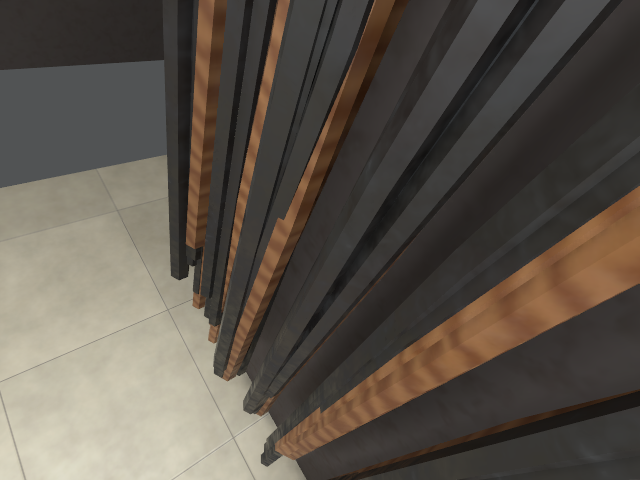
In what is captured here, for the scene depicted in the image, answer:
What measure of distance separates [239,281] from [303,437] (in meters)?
0.292

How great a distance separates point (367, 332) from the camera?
759mm

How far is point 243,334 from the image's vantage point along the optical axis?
771 mm

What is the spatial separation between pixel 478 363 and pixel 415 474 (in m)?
0.186

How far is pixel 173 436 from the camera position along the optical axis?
1356mm

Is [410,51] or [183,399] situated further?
[183,399]

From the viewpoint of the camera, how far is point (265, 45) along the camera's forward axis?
42.5cm

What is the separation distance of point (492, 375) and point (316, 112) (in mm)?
454

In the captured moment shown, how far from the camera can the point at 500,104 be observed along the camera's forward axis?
0.725ft

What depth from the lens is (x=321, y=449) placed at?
46.35 inches

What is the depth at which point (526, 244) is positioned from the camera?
0.758 feet

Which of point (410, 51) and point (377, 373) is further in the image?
point (410, 51)

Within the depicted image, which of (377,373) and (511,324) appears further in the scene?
(377,373)

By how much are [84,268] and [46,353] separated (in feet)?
1.237

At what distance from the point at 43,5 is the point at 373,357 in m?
2.651

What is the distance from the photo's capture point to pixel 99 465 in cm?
124.6

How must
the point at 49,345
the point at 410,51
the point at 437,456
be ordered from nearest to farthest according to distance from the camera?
the point at 437,456, the point at 410,51, the point at 49,345

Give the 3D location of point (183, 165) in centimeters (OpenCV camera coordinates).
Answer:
(-25.6, -14.0, 69.4)

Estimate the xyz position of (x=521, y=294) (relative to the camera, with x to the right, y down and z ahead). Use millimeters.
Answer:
(129, 35, 237)

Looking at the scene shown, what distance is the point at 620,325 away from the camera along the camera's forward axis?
0.388 m

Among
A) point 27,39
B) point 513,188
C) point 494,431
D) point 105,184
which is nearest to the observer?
point 494,431

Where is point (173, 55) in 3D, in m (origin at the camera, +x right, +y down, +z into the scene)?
(-0.210, -0.264, 0.530)

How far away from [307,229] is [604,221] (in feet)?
2.111
